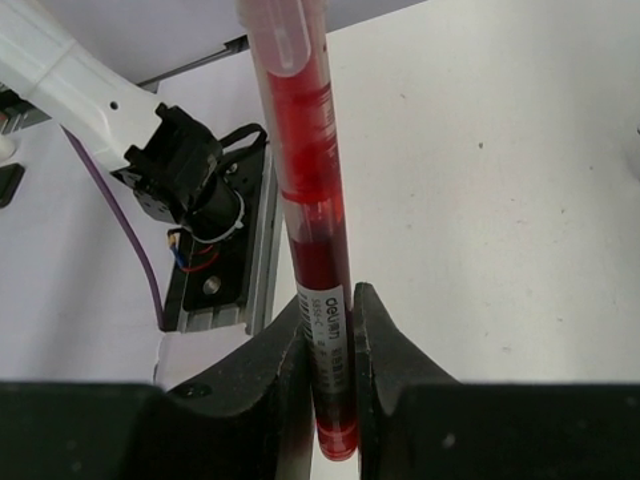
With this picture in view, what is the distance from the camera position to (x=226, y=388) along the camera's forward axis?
0.244 feet

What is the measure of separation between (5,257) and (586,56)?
0.753 meters

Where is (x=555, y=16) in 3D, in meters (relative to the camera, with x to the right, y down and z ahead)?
(0.249, -0.236, 0.526)

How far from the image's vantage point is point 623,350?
34.1cm

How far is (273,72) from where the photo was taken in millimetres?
72

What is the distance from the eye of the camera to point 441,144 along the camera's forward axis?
0.504 metres

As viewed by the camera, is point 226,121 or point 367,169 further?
point 226,121

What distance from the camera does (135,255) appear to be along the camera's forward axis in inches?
24.32

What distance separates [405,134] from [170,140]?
0.229 metres

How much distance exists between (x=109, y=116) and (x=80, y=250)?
0.994 feet

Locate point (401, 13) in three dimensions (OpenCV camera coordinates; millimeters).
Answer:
(101, -282, 638)

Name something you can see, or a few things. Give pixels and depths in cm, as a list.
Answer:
- red pen (309, 173): 8.2 cm

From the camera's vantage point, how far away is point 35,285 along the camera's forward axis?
672mm

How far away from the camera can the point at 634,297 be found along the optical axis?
35.5 cm

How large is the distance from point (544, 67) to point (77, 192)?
616 millimetres

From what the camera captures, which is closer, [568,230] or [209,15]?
[568,230]

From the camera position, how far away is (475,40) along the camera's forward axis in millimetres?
559

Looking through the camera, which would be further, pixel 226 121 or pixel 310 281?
pixel 226 121
